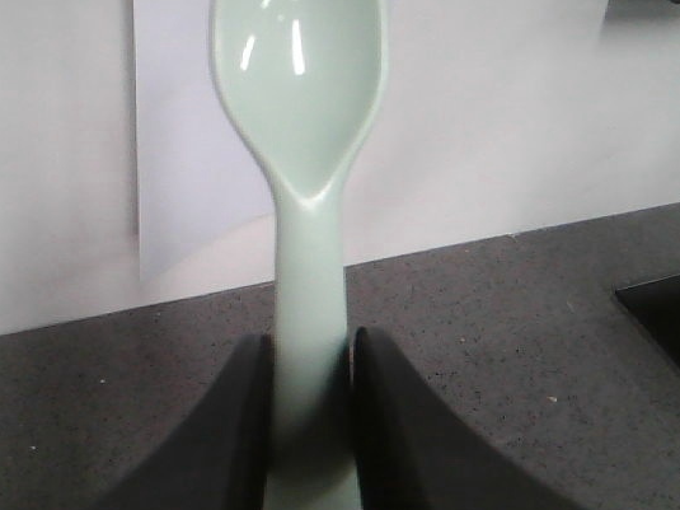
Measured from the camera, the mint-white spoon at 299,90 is 118 millimeters away.
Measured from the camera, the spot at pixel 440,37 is 488 millimeters away.
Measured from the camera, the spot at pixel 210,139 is 429 millimeters away.
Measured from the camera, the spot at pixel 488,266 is 689 millimeters away.
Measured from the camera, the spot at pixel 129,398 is 512 millimeters away.
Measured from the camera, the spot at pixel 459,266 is 681 millimeters away.
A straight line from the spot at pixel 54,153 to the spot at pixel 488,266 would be 453 millimeters long.
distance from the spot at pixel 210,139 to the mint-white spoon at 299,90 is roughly 325 millimeters
